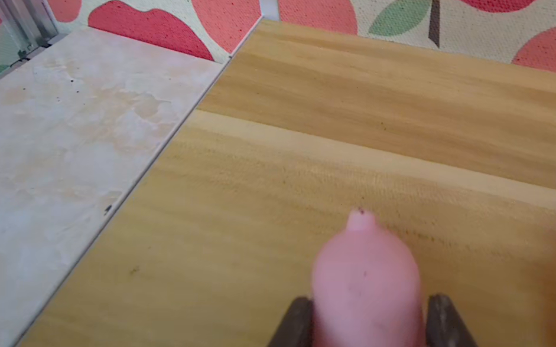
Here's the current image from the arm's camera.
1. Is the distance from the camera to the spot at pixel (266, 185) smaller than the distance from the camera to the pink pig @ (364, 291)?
no
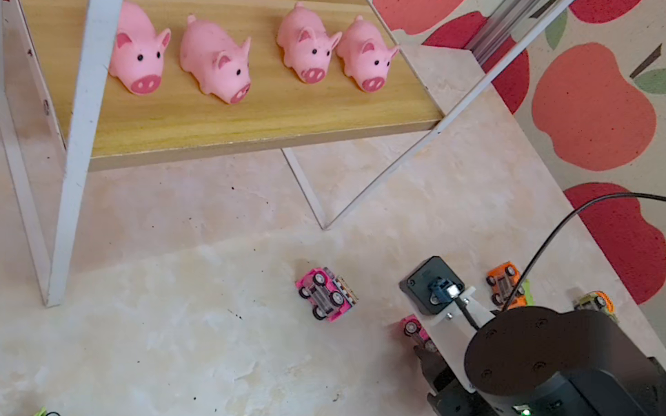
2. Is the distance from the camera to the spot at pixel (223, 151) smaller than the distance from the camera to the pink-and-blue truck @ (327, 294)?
yes
